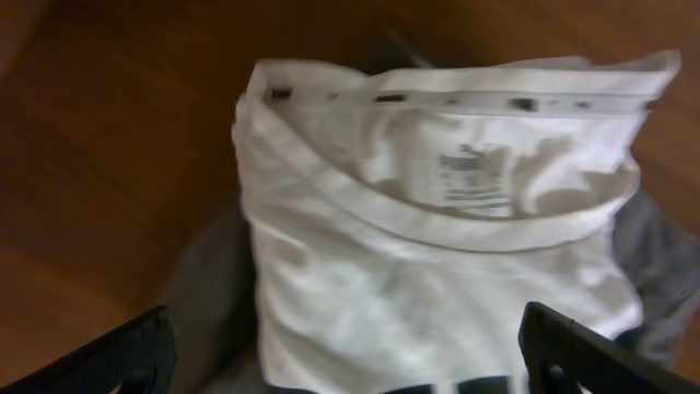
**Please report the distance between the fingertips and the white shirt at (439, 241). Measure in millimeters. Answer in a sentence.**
Measured at the fingertips, my distance to the white shirt at (439, 241) is 62 mm.

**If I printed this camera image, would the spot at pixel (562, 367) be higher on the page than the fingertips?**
No.

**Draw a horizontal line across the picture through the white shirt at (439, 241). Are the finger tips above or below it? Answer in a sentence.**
The finger tips appear below the white shirt at (439, 241) in the picture.

